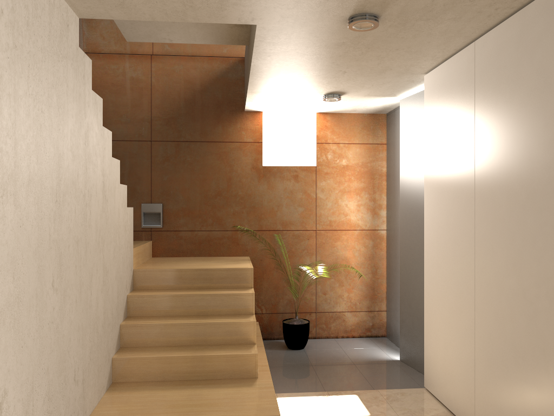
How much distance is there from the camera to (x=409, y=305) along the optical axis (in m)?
4.45

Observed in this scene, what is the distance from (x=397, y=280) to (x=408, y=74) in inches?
86.9

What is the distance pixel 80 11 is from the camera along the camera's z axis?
2.61 meters

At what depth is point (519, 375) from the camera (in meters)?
2.55

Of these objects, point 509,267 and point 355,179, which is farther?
point 355,179

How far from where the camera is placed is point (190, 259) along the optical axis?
16.5 feet

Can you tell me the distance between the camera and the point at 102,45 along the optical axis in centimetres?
523

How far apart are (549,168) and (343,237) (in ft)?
10.4

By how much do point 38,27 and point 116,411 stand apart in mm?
2216

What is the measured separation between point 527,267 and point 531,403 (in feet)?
2.26

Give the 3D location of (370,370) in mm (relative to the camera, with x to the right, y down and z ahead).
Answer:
(842, 1462, 4328)

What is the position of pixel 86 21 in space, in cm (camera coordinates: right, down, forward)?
(-207, -202, 522)

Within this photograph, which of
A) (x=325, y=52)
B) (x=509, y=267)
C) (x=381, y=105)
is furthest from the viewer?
(x=381, y=105)

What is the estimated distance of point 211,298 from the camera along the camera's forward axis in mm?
4006

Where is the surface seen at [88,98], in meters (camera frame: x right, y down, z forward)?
(-1.13, -0.66, 2.89)

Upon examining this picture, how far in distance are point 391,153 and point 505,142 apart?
256cm

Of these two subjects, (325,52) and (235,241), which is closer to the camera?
(325,52)

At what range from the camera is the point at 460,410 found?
10.5 ft

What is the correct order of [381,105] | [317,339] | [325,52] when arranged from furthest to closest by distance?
[317,339]
[381,105]
[325,52]

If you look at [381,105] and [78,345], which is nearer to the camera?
[78,345]

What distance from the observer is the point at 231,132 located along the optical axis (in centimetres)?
527

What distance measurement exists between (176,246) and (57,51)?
3090mm

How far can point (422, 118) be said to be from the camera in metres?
4.23
